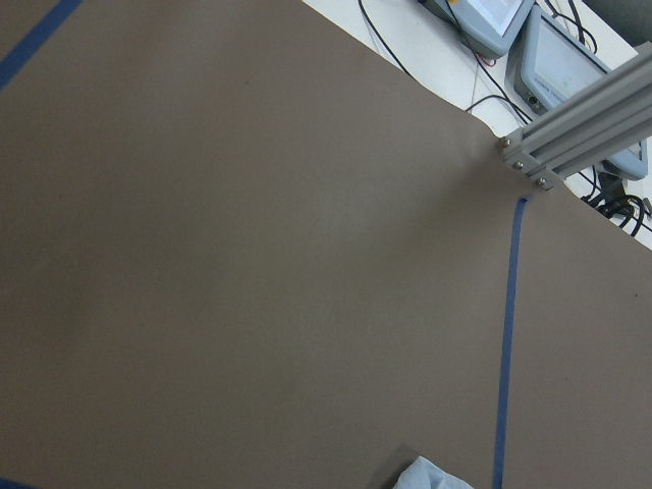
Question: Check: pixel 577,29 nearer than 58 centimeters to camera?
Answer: nope

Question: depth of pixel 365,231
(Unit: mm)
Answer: Looks like 356 millimeters.

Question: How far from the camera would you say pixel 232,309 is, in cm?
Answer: Roughly 28.4 centimeters.

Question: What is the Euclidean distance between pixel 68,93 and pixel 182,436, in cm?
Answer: About 20.8 centimeters.

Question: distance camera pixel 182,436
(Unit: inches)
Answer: Around 9.7 inches.

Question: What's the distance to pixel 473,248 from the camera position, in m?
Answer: That's 0.407 meters.

